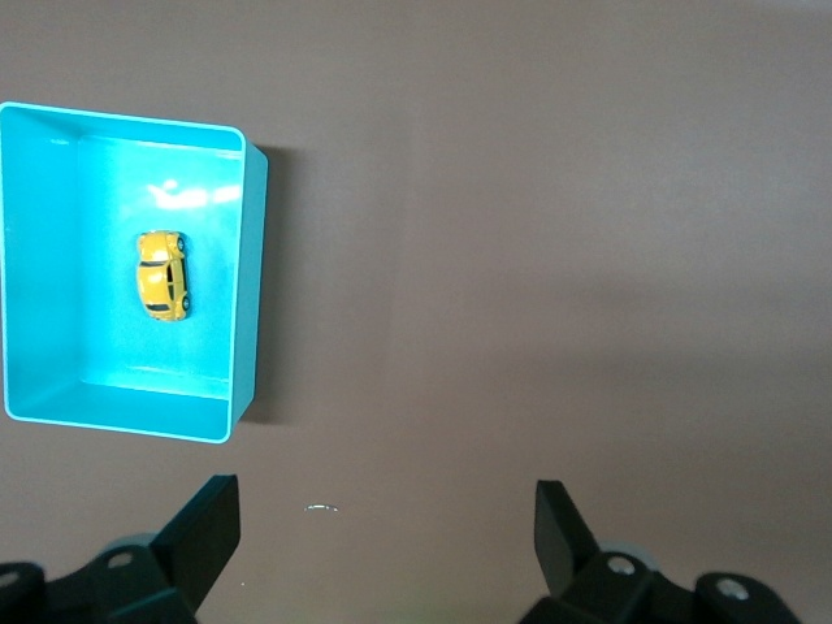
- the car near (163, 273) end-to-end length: 10.3 cm
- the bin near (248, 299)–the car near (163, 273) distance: 10.6 cm
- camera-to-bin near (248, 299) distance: 55.7 cm
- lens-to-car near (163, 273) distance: 56.8 cm
